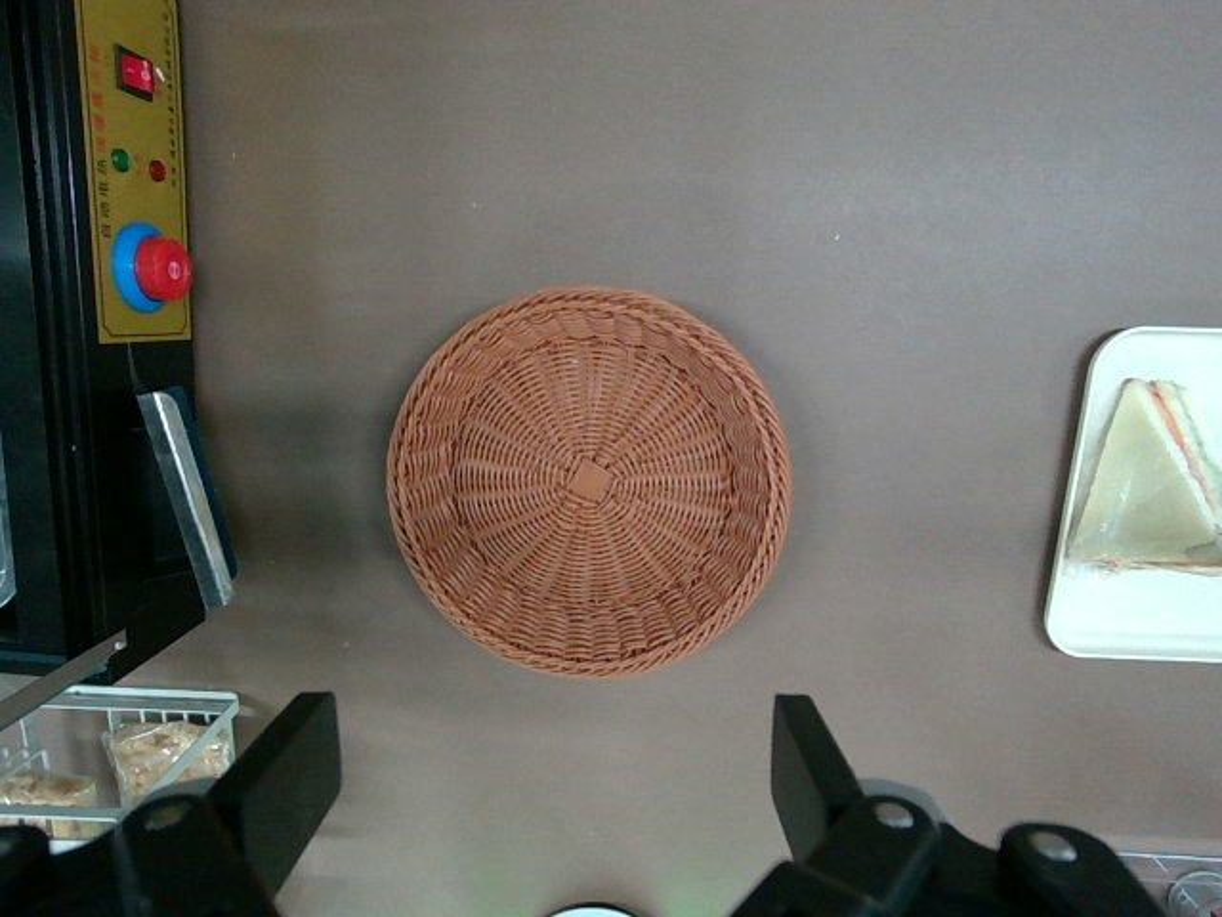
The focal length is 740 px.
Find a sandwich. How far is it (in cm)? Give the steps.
Location: (1144, 482)
Edges: (1145, 381), (1145, 566)
Size in pixels = 566 - 381 = 185 px
Physical size ≈ 13.8 cm
Distance from the camera = focal length * physical size / size in pixels = 740 * 13.8 / 185 = 55.2 cm
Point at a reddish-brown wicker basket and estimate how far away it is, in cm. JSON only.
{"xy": [589, 482], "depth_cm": 57.5}
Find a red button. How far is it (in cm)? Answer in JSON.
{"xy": [144, 268], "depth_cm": 47.6}
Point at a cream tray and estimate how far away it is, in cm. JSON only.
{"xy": [1144, 619], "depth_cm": 59.6}
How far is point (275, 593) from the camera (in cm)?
62.3
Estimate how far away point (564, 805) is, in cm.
66.2
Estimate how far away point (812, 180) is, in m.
0.530
